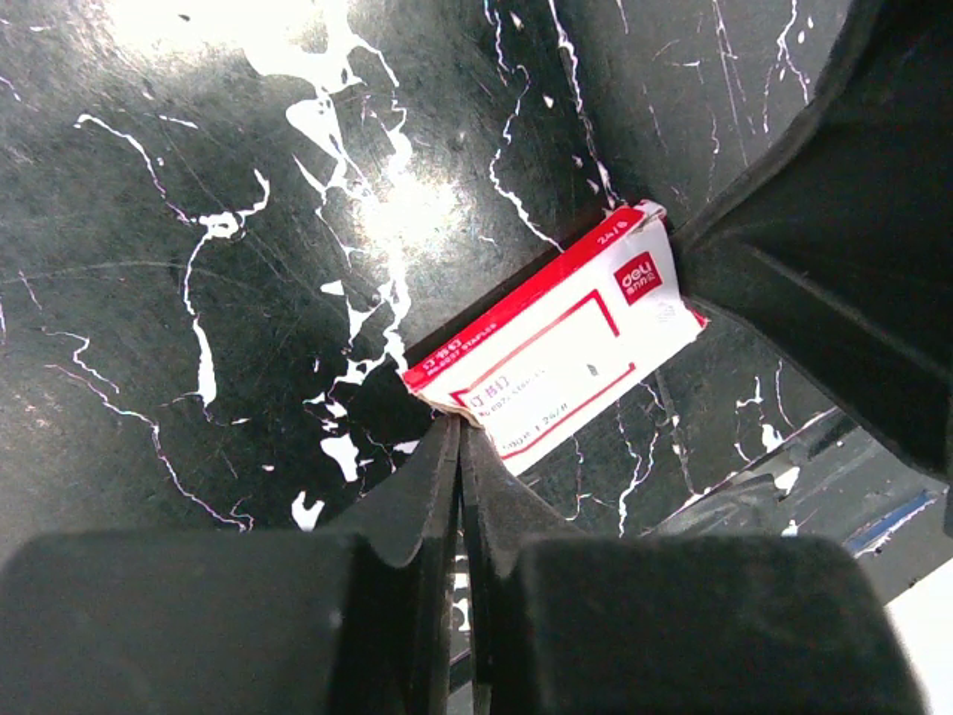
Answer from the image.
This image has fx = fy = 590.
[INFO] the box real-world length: 61 mm
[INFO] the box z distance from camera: 137 mm
